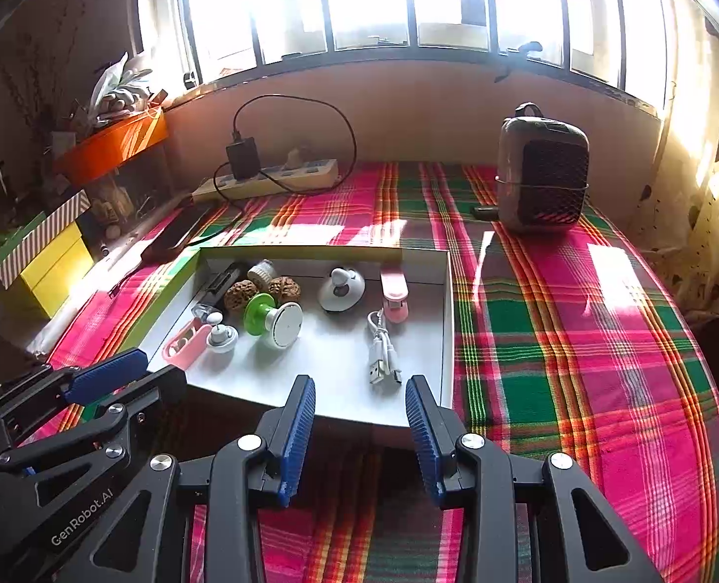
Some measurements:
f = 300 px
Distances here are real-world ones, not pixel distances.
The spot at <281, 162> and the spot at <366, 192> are 235 millimeters apart.
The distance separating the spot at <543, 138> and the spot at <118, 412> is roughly 381 millimeters.
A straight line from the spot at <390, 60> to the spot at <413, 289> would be 414 millimeters long.
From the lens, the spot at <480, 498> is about 53 millimeters away.
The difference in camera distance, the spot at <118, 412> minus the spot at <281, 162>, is -460 millimeters.
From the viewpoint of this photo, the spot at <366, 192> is 420 millimeters away.
